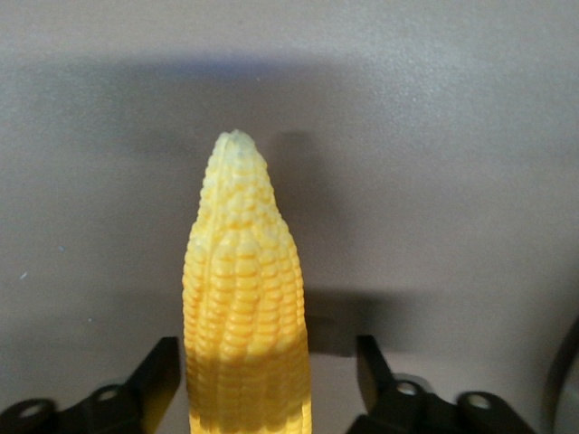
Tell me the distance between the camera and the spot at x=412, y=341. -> Measured from the camera, the spot at x=412, y=341 is 156 millimetres away.
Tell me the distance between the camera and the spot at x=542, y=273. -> Measured from the camera, the spot at x=542, y=273 is 143 millimetres away.
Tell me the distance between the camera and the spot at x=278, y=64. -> Measured from the camera, the spot at x=278, y=64 is 122 millimetres away.
